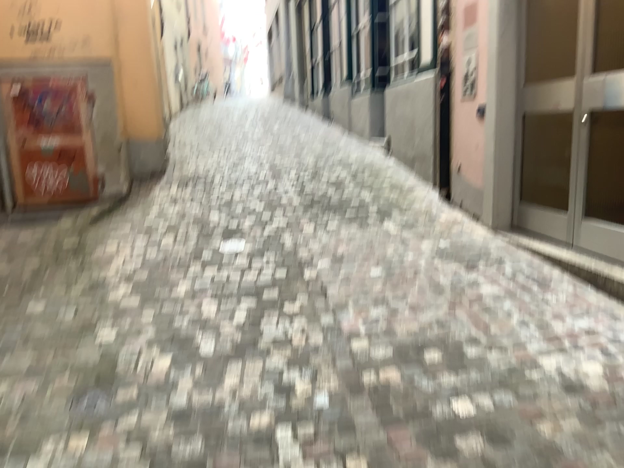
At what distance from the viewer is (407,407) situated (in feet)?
6.78

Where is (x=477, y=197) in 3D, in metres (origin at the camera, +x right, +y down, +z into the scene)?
(1.43, -0.31, 4.37)

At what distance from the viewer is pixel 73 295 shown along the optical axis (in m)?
3.15

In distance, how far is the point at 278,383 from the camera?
2.26 meters

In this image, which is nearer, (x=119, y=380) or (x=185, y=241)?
(x=119, y=380)

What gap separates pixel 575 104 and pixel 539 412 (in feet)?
6.96

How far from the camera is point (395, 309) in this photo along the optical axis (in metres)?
2.92

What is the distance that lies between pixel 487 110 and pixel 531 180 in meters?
0.90

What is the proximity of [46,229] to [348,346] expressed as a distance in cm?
320

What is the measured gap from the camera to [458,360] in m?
2.38

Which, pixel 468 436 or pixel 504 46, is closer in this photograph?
pixel 468 436

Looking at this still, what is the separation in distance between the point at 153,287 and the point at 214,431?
150cm

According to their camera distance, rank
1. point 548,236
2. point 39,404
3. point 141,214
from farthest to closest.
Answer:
point 141,214, point 548,236, point 39,404

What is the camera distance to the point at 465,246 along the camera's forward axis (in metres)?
3.90

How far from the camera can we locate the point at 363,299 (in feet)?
10.1

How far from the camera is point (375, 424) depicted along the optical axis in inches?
77.9

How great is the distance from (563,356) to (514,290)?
78 cm

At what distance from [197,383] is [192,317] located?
0.66 metres

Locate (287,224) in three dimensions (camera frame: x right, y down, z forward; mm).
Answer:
(-165, -86, 4500)

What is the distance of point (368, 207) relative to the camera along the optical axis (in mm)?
4949

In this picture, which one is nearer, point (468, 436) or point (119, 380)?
point (468, 436)

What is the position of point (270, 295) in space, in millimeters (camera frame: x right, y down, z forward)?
(-220, 368, 3162)

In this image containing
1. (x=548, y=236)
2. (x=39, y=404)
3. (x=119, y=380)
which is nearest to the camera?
(x=39, y=404)
